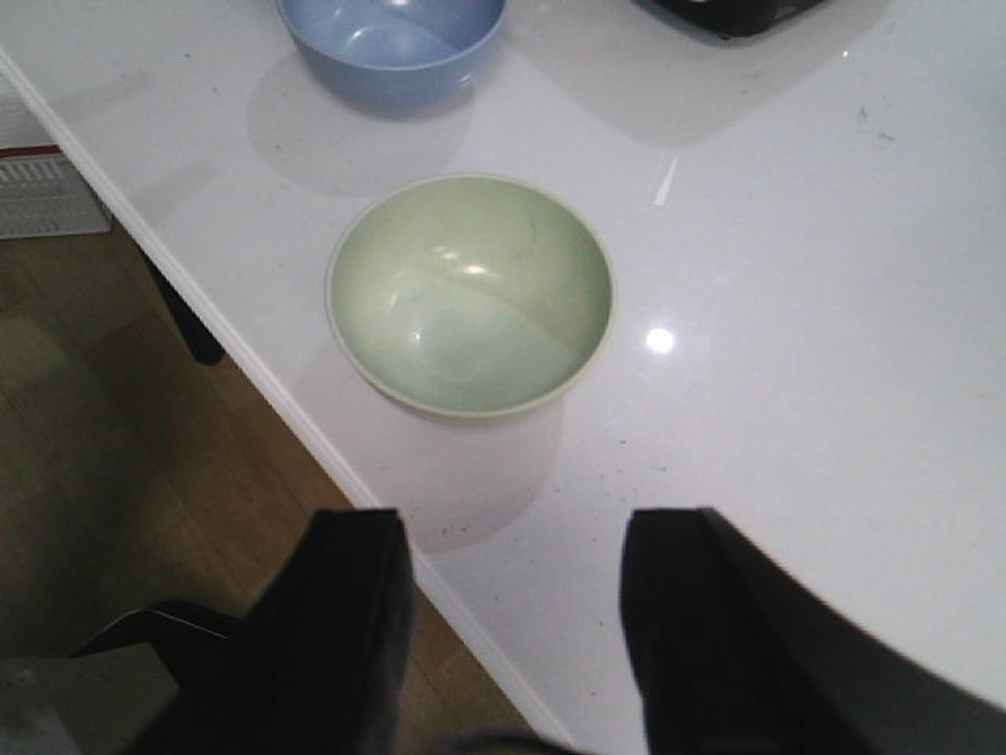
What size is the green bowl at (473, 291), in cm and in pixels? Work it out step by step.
Physical size ~ 12.7 cm
Edge pixels: (327, 295), (612, 295)
Size in pixels = 612 - 327 = 285 px
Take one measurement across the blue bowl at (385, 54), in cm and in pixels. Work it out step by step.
Physical size ~ 10.6 cm
Edge pixels: (302, 54), (489, 54)
Size in pixels = 489 - 302 = 187 px
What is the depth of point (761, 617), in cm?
8.3
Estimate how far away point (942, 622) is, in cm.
35.4
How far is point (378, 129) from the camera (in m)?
0.477
